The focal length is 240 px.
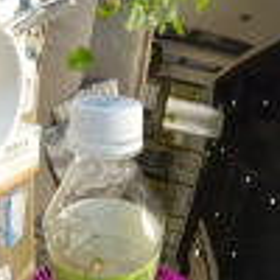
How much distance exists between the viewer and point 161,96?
4.40 metres

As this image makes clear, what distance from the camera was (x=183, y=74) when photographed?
5.74 metres

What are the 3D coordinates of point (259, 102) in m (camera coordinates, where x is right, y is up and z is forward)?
(1.972, 0.658, 3.654)

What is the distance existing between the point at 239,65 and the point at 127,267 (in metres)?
5.06

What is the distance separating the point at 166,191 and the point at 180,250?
170.0 cm

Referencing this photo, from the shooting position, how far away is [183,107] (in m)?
5.05

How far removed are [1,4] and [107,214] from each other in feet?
1.05

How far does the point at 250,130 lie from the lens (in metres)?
3.93

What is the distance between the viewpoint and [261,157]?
3424 millimetres

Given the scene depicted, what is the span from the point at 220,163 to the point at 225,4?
13.567ft

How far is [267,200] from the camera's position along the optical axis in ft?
9.94

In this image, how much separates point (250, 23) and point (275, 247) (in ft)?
8.87

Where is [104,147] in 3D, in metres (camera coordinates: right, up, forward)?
(-0.011, -0.002, 0.080)

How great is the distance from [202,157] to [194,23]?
12.167 feet

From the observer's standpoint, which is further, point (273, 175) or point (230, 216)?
point (230, 216)

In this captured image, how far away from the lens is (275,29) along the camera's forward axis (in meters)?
2.29

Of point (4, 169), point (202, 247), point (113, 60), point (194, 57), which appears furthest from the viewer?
point (202, 247)

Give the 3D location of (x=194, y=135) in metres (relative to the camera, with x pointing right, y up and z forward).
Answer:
(1.366, 0.124, 6.008)

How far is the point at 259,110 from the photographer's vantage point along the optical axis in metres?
3.64

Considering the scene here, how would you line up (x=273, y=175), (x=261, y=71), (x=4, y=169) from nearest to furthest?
(x=4, y=169) < (x=273, y=175) < (x=261, y=71)

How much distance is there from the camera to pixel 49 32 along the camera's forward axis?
2.679 ft

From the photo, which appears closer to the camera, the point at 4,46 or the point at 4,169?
the point at 4,46

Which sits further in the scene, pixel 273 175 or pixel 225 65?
pixel 225 65
